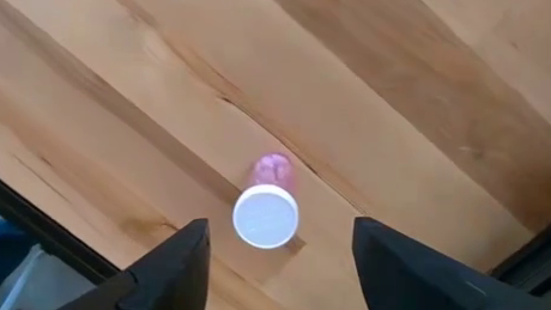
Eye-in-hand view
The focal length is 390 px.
What's the distance from my viewpoint to point (393, 269)?
Roughly 0.084 metres.

Is point (246, 194) located more distant from the camera compared to point (358, 97)?
No.

Point (521, 144) is less than 0.37 metres from camera, true?
Yes.

What's the distance from my viewpoint to point (113, 265)?
Roughly 0.241 metres.

What's the distance from my viewpoint to point (367, 189)?
Roughly 0.217 metres.

